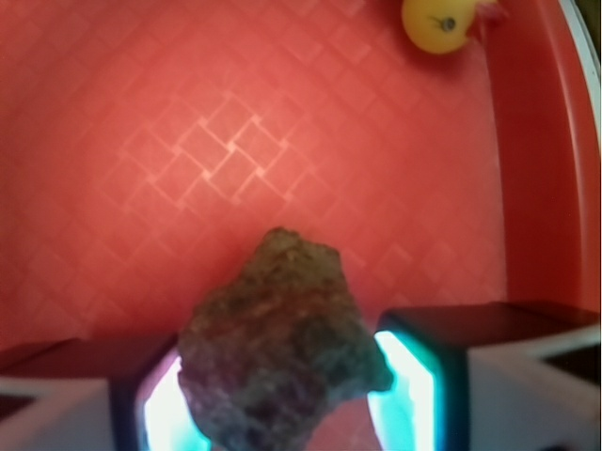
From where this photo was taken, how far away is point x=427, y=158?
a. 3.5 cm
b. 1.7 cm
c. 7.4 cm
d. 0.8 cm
c
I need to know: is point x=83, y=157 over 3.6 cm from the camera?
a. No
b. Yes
b
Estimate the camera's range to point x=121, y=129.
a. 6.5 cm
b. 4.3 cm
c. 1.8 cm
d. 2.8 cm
a
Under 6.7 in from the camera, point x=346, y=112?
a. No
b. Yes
b
